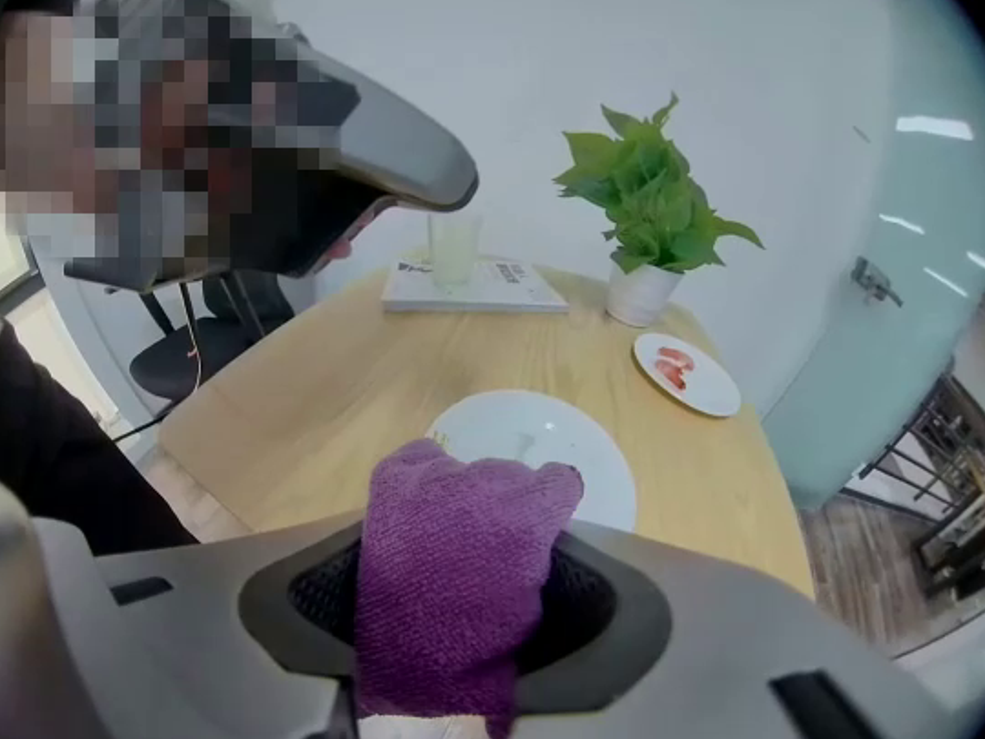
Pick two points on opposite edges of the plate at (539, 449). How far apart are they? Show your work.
Real span ≈ 15.1 cm
Edges: (458, 403), (635, 491)
Apparent span = sqrt((635 - 458)^2 + (491 - 403)^2) = 198 px
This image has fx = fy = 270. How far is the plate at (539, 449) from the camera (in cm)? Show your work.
Distance from the camera = focal length * real span / apparent span = 270 * 15.1 / 198 = 20.6 cm
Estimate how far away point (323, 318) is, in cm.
33.4
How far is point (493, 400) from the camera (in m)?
0.230
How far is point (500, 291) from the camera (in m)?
0.396
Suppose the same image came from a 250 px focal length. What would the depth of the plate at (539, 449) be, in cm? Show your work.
Distance from the camera = focal length * real span / apparent span = 250 * 15.1 / 198 = 19.1 cm
